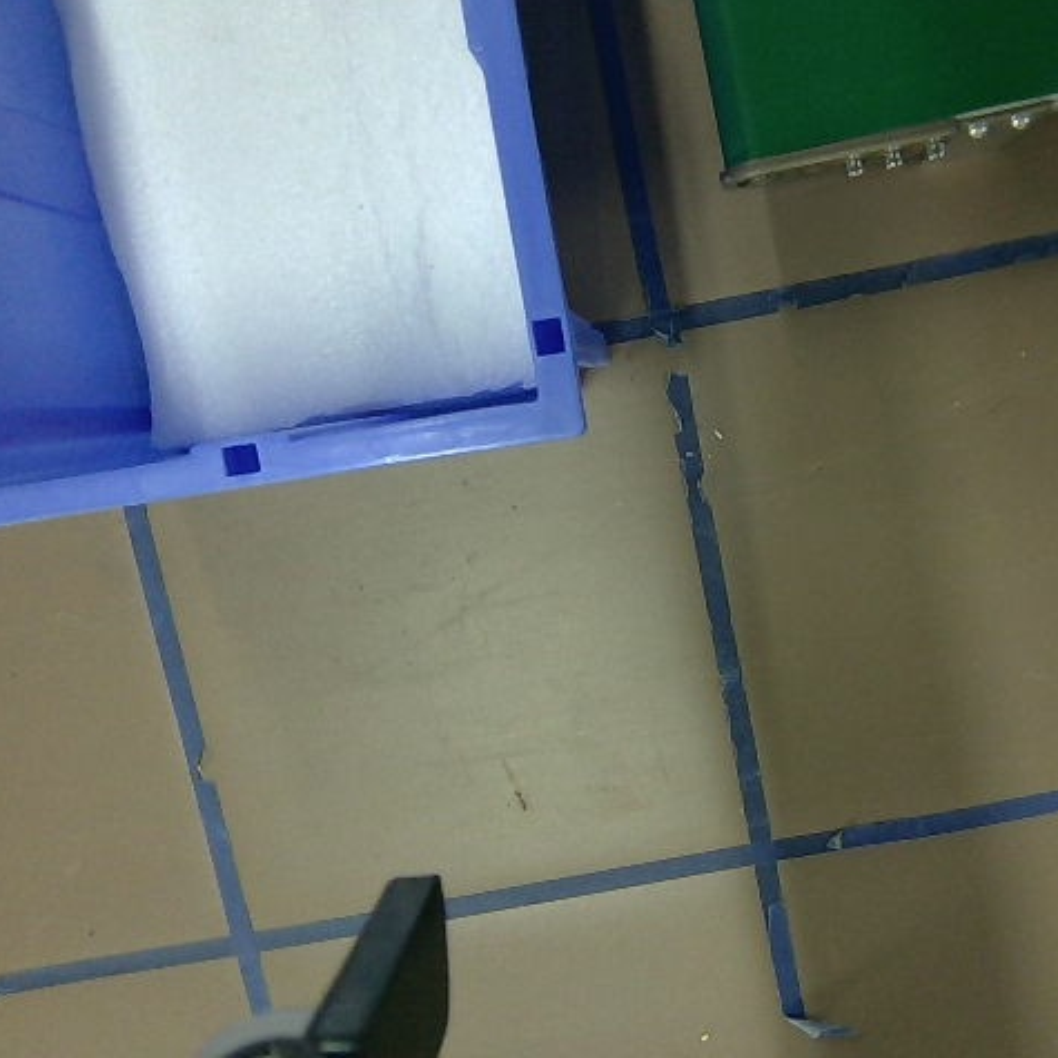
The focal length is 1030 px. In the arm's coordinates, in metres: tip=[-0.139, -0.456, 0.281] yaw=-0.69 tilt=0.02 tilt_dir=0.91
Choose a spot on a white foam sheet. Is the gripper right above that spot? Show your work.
White foam sheet: at (292, 150)
Where the gripper would land: (706, 599)
Gap right in the image ~ -0.155 m
Gap up in the image ~ 0.182 m
Image right, in the arm's axes = (cos(yaw), sin(yaw)) = (cos(-0.69), sin(-0.69)) = (0.771, -0.637)
Image up, in the arm's axes = (-sin(yaw), cos(yaw)) = (0.637, 0.771)
Move = gap right * image right + gap up * image up = -0.155 * (0.771, -0.637) + 0.182 * (0.637, 0.771) = (-0.004, 0.239) m
Target = tip + move = (-0.139, -0.456) + (-0.004, 0.239) = (-0.143, -0.217) m
Length of the move = sqrt((-0.004)**2 + 0.239**2) = 0.239 m
Lined up (within 0.02 m)? 0.239 >= 0.02, so no
